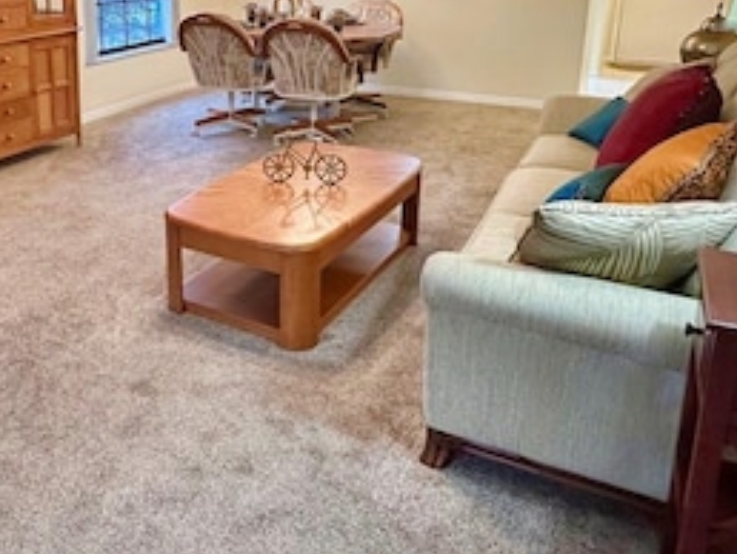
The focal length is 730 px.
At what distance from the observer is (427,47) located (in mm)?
6256

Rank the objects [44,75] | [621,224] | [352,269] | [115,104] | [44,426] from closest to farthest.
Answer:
[621,224] < [44,426] < [352,269] < [44,75] < [115,104]

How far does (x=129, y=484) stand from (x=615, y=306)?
1.24 m

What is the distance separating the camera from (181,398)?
225 cm

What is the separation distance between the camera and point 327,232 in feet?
8.07

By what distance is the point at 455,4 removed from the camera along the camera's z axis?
6.03 meters

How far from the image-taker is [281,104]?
5696 mm

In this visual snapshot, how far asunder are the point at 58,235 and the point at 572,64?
14.3 ft

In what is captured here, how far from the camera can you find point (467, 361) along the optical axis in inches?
75.6

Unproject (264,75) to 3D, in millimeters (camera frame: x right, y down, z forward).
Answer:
(-732, -1398, 4825)

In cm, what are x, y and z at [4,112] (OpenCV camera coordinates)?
(-212, -94, 382)

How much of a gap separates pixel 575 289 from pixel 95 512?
1.24 metres

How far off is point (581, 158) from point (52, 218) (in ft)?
8.03

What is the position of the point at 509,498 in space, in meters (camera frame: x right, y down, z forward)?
(0.31, 0.52, 2.06)

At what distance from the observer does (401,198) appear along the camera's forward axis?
9.64 feet

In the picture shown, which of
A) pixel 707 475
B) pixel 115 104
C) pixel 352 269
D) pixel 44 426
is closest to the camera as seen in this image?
pixel 707 475

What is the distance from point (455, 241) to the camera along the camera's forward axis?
11.4 ft

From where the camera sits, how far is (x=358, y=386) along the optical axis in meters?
2.41

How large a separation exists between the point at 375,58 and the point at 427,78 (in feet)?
2.98

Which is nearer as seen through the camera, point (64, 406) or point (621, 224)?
point (621, 224)

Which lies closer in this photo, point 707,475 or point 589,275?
point 707,475

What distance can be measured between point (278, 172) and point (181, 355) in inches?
33.4

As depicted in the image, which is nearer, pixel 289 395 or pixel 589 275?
pixel 589 275
